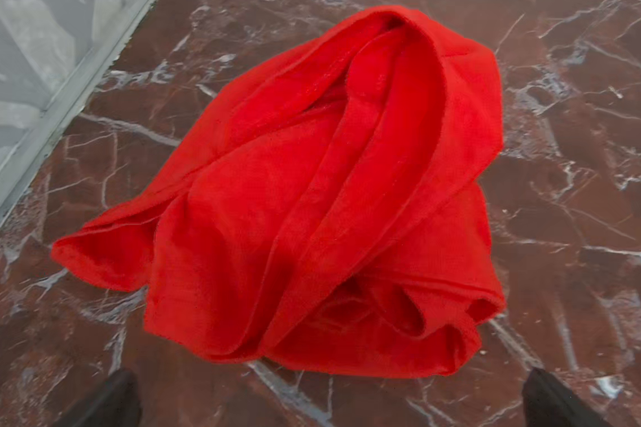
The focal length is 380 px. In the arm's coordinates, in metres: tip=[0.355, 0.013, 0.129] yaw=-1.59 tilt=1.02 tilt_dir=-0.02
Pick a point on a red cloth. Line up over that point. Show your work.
Red cloth: at (305, 240)
Where the gripper would land: (331, 411)
Error right in the picture ≈ -0.011 m
Error up in the picture ≈ 0.057 m
Picture right, in the arm's axes = (cos(yaw), sin(yaw)) = (cos(-1.59), sin(-1.59)) = (-0.019, -1.000)
Picture up, in the arm's axes = (-sin(yaw), cos(yaw)) = (1.000, -0.019)
Move = error right * picture right + error up * picture up = -0.011 * (-0.019, -1.000) + 0.057 * (1.000, -0.019) = (0.057, 0.010) m
Target = tip + move = (0.355, 0.013) + (0.057, 0.010) = (0.412, 0.023) m
Length of the move = sqrt(0.057^2 + 0.010^2) = 0.058 m
Lined up already (within 0.02 m)? 0.058 >= 0.02, so no
